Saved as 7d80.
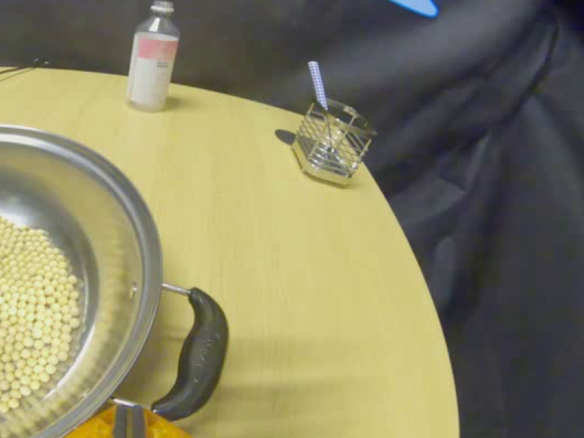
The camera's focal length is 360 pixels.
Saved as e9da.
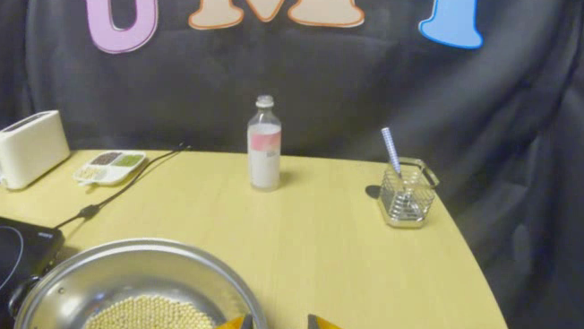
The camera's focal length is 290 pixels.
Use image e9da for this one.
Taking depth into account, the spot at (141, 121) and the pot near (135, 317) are 0.596m apart.
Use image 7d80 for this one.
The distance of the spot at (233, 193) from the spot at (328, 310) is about 0.167m.
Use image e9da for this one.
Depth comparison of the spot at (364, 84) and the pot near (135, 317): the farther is the spot at (364, 84).
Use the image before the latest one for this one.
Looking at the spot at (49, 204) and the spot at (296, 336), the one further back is the spot at (296, 336).
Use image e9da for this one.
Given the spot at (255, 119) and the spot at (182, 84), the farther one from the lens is the spot at (182, 84).
